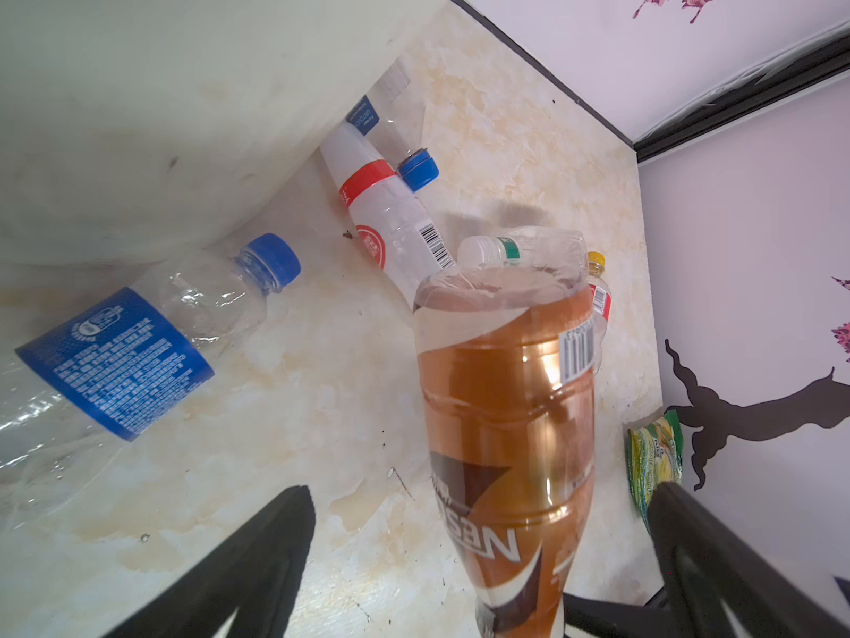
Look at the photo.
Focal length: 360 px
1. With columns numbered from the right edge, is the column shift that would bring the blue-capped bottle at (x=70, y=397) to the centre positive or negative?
negative
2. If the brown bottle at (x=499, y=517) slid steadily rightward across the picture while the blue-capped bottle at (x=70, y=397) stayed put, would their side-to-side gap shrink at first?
no
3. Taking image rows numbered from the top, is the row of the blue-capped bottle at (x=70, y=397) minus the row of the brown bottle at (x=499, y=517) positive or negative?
negative
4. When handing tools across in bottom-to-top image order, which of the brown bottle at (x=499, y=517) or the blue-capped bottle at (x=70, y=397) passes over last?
the blue-capped bottle
